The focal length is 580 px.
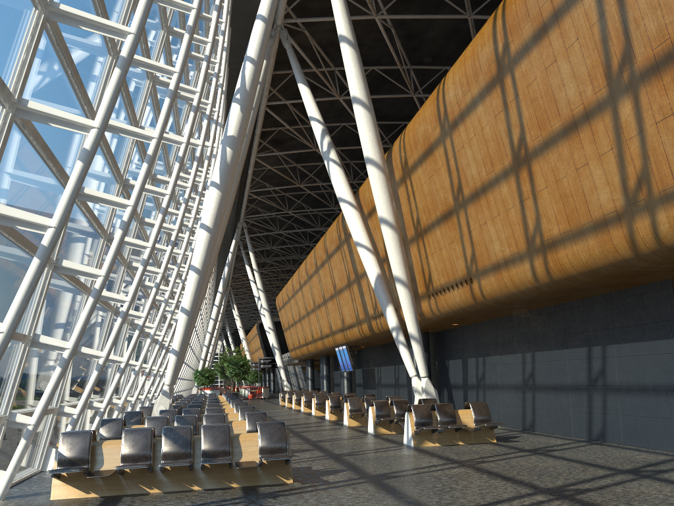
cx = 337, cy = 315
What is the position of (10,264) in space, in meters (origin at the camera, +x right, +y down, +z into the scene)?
(-3.90, -0.61, 6.93)

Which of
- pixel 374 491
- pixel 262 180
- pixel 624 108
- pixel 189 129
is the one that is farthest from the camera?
pixel 262 180

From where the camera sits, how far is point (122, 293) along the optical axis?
14.4m

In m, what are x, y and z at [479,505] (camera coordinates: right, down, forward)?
(1.61, 2.14, 6.57)

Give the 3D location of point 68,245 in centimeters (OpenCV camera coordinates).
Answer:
(-417, -110, 900)

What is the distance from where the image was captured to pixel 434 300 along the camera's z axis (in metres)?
16.1

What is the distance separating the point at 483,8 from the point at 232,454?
82.4 feet

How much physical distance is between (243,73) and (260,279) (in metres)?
33.0

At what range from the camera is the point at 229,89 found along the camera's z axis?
25.1 m

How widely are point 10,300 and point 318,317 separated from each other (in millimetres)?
24551

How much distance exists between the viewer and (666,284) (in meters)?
10.3

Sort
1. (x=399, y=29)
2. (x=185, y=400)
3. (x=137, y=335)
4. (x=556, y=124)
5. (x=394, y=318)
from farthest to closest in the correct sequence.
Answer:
(x=399, y=29)
(x=185, y=400)
(x=394, y=318)
(x=137, y=335)
(x=556, y=124)

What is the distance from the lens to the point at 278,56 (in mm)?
27693

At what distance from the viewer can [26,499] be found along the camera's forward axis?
25.6 ft

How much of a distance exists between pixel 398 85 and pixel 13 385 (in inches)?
1033

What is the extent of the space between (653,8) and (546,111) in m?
2.47

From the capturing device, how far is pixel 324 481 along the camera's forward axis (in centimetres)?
846

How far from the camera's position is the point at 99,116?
598 cm

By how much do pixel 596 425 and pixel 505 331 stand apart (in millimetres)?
4243

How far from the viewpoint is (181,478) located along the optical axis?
8.14 meters

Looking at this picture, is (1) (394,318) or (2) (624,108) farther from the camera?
(1) (394,318)

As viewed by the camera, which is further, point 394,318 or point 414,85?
point 414,85

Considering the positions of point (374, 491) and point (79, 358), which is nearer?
point (374, 491)
